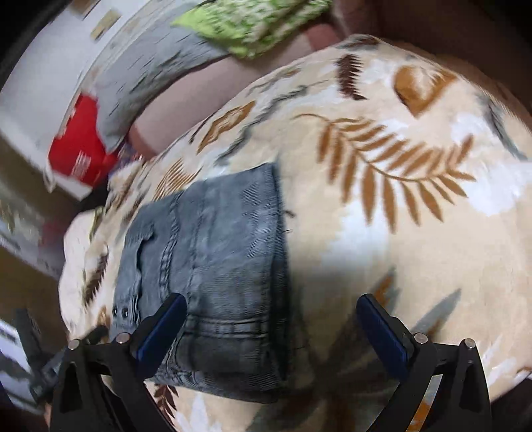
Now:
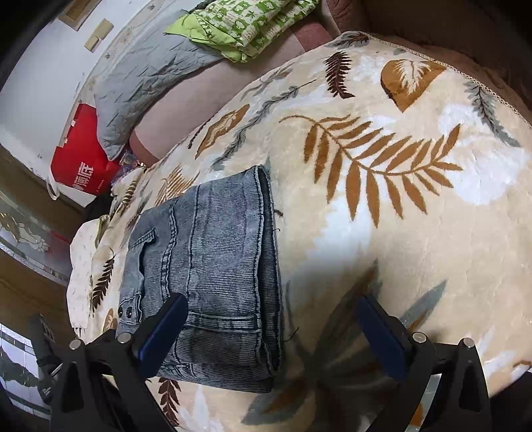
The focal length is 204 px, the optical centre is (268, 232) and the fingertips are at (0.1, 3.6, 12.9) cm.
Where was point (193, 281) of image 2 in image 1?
[195, 281]
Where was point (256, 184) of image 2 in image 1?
[268, 182]
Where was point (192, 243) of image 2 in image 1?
[196, 241]
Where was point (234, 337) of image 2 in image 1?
[238, 343]
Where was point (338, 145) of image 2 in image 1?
[352, 147]
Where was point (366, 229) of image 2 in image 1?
[382, 235]
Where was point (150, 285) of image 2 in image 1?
[148, 285]
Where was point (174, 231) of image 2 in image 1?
[175, 228]
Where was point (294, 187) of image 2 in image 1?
[307, 187]
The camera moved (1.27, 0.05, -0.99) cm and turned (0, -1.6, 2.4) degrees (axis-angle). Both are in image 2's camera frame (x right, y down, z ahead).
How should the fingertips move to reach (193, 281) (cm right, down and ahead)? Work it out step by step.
In image 1: (195, 281)
Lens distortion: too large to triangulate
Depth by eye ~ 15.9 cm
Right of the camera ~ -6.3 cm
Down from the camera ~ 4.1 cm
From the fingertips = (right, down, depth) - fingertips = (-6.3, 4.1, 15.9) - (0.1, 3.6, 12.9) = (-6.4, 0.5, 3.0) cm
Would closing now pinch that exact spot? no
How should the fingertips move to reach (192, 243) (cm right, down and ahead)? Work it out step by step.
In image 1: (196, 241)
Lens distortion: small
With the camera's turn undone = (196, 241) rotated by (0, 1.6, -2.4) degrees = (203, 244)
Shift in x = 203 - 192 = 11 px
Pixels from centre = 203 - 268 = -65 px
Depth = (focal length * move right - pixels from centre * move ahead) / shift = (204 * 1.27 - (-65) * (-0.99)) / 11 = (259.08 - 64.35) / 11 = 194.73 / 11 = 17.7 cm
Right of the camera ~ -7.0 cm
Down from the camera ~ 0.9 cm
From the fingertips = (right, down, depth) - fingertips = (-7.0, 0.9, 17.7) - (0.1, 3.6, 12.9) = (-7.1, -2.7, 4.8) cm
Would closing now pinch that exact spot? no
